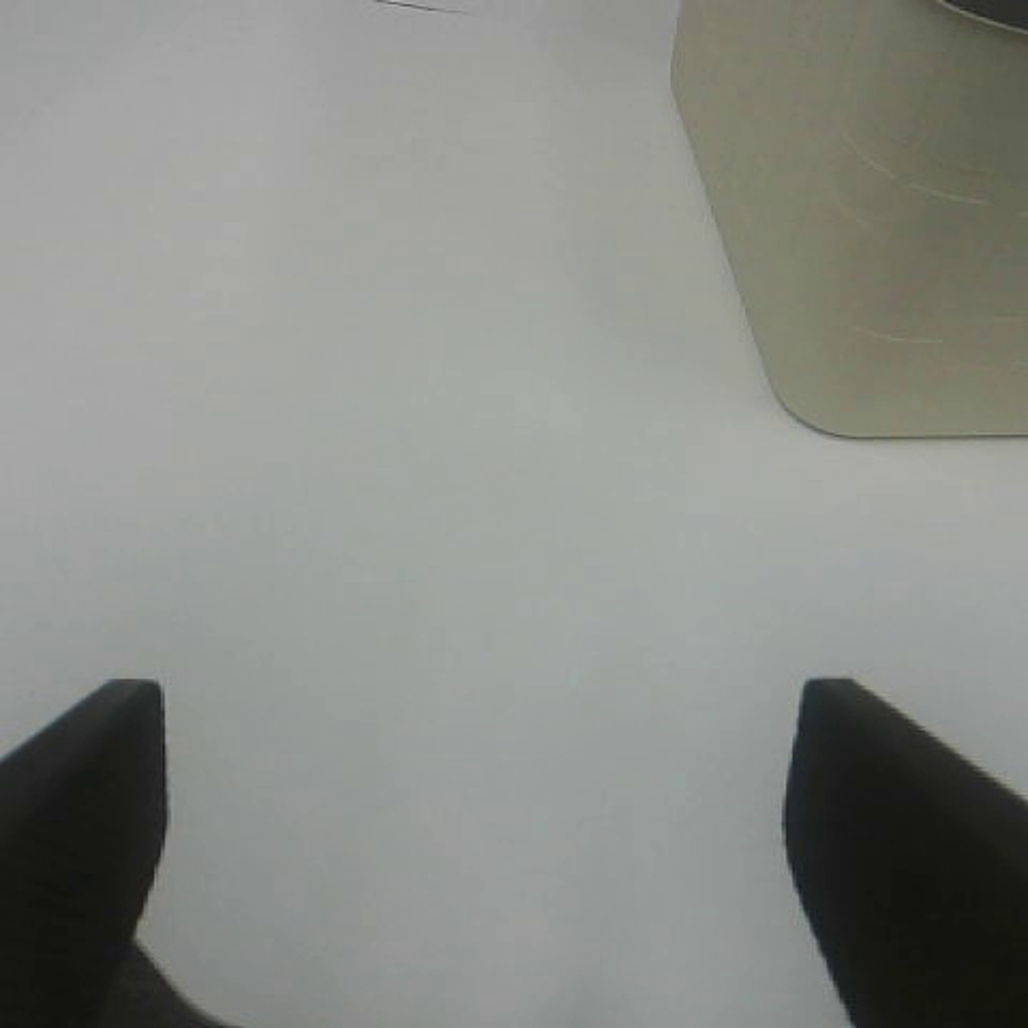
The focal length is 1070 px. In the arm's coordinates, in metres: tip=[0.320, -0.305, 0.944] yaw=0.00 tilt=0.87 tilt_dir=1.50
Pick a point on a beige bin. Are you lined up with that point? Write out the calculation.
Beige bin: at (934, 176)
Spot straight below the gripper: (398, 948)
Error right in the picture ≈ 0.168 m
Error up in the picture ≈ 0.231 m
Picture right, in the arm's axes = (cos(yaw), sin(yaw)) = (cos(0.00), sin(0.00)) = (1.000, 0.000)
Picture up, in the arm's axes = (-sin(yaw), cos(yaw)) = (0.000, 1.000)
Move = error right · picture right + error up · picture up = 0.168 · (1.000, 0.000) + 0.231 · (0.000, 1.000) = (0.168, 0.231) m
New position = tip + move = (0.320, -0.305) + (0.168, 0.231) = (0.488, -0.074) m
Length of the move = √(0.168² + 0.231²) = 0.286 m
Lined up (within 0.02 m)? 0.286 ≥ 0.02, so no
